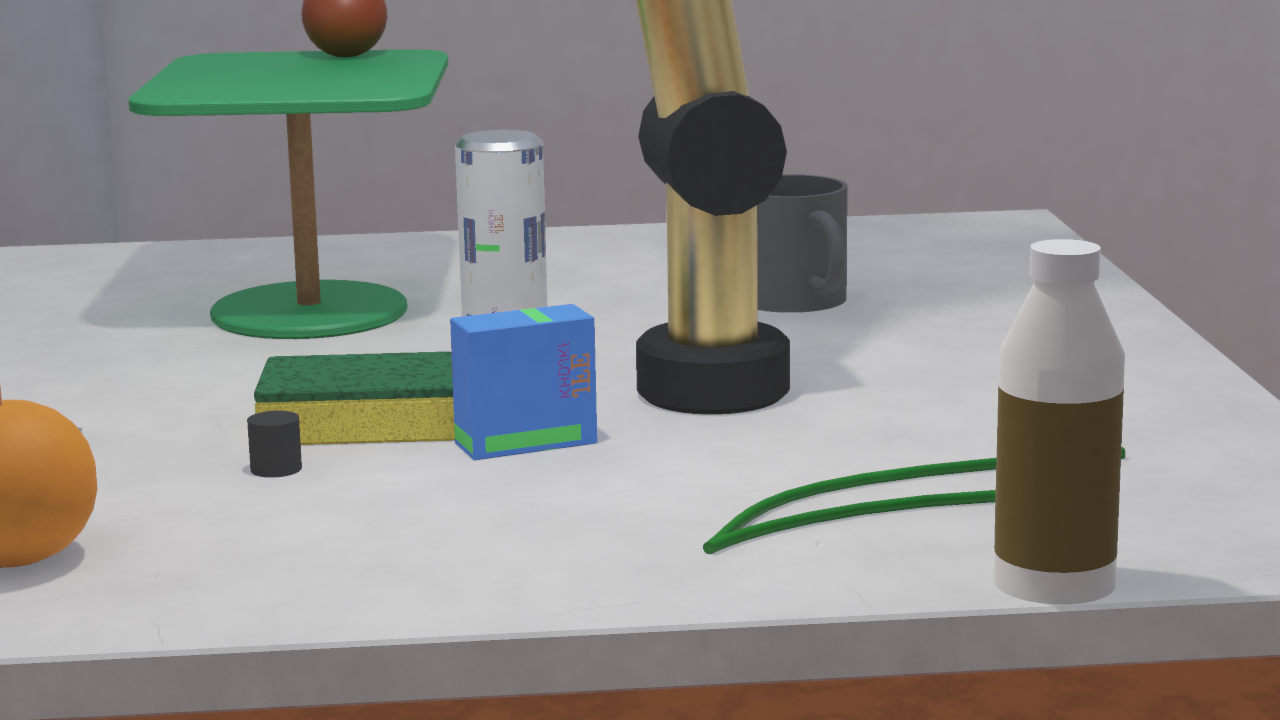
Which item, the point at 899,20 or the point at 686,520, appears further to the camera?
the point at 899,20

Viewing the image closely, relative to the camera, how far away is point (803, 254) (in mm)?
1530

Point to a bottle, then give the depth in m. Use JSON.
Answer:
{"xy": [1059, 435], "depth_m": 1.024}

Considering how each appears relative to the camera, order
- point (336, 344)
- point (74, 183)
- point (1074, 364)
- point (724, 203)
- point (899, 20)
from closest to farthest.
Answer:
point (1074, 364)
point (724, 203)
point (336, 344)
point (899, 20)
point (74, 183)

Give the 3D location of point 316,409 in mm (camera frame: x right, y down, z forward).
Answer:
(-175, 27, 1279)

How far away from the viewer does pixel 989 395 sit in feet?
4.442

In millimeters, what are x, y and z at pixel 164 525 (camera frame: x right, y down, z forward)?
(-234, 82, 1165)

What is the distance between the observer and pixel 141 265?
170.0cm

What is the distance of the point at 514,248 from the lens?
142.2 cm

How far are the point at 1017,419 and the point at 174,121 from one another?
13.600 feet

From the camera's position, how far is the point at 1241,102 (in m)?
3.602

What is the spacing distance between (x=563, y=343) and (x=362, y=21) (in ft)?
1.282

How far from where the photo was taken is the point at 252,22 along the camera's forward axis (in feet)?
15.685

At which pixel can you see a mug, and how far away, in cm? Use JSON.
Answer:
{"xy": [802, 245], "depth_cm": 152.9}

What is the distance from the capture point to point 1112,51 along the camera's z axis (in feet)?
12.159

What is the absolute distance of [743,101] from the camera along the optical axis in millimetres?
1286

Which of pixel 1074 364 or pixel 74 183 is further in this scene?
pixel 74 183

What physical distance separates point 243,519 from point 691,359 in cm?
28.0

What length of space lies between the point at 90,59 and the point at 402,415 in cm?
394.5
